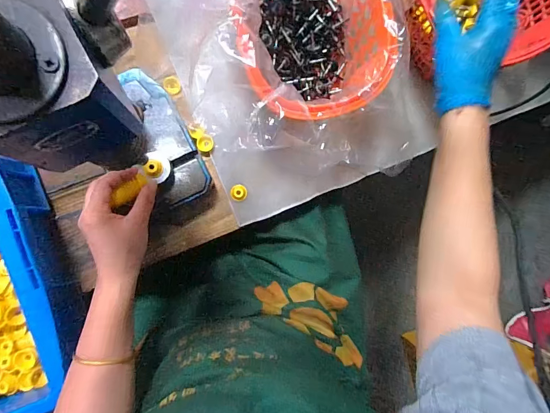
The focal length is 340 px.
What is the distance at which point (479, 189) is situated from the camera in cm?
35.6

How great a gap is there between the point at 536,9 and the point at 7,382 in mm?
864

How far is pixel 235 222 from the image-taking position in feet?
1.701

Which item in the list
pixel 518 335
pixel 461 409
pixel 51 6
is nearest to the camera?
pixel 51 6

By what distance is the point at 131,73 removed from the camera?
1.516 ft

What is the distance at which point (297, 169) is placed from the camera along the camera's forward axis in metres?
0.529

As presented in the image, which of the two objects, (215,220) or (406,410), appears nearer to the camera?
(406,410)

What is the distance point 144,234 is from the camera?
390mm

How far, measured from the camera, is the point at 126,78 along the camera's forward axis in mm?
457

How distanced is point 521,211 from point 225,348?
128.9cm

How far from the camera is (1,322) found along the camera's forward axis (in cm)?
41.1

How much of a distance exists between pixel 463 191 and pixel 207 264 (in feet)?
1.284

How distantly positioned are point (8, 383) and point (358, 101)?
1.782 feet

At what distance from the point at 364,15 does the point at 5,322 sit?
0.588 meters

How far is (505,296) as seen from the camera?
1.281m

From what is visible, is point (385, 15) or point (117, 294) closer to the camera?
point (117, 294)

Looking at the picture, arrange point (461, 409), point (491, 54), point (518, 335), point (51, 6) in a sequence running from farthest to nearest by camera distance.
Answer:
point (518, 335) → point (491, 54) → point (461, 409) → point (51, 6)

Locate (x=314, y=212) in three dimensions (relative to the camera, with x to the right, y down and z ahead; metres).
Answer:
(0.063, 0.011, 0.557)

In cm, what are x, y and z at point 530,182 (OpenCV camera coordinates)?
(91.7, -8.5, 123.4)

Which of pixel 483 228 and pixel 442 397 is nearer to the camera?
pixel 442 397

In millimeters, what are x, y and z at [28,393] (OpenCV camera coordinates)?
(-300, 227, 416)

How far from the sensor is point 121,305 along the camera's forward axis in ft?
1.210

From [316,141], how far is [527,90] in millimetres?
446
